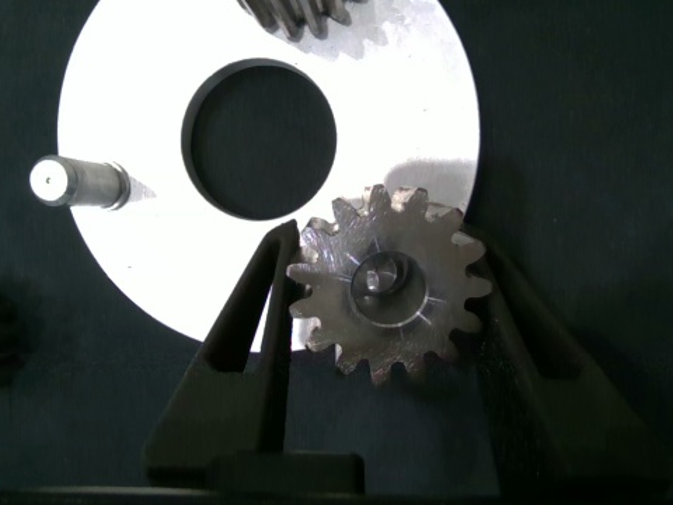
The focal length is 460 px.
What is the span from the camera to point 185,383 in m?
0.074

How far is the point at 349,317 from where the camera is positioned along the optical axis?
0.094 m

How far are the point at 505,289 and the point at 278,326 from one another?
0.050 metres

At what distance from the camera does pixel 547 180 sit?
0.468 ft

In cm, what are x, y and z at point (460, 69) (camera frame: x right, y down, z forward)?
(3.7, -5.4, 13.4)

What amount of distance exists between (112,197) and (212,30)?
0.061 m

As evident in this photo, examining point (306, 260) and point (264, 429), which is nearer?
point (264, 429)

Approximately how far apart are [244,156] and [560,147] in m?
0.101

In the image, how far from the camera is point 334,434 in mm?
157

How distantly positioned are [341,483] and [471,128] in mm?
109

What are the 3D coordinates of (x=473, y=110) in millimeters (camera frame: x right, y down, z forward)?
(41, -42, 135)

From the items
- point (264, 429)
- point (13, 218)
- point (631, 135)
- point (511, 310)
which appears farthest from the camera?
point (13, 218)

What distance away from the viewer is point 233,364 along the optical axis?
86 millimetres

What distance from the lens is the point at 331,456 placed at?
63 mm

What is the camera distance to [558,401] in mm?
72

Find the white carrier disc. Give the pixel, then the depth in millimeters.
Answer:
(408, 98), 137 millimeters

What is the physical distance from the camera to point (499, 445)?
0.287 feet

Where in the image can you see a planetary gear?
(387, 288)

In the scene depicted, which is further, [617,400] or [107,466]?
[107,466]
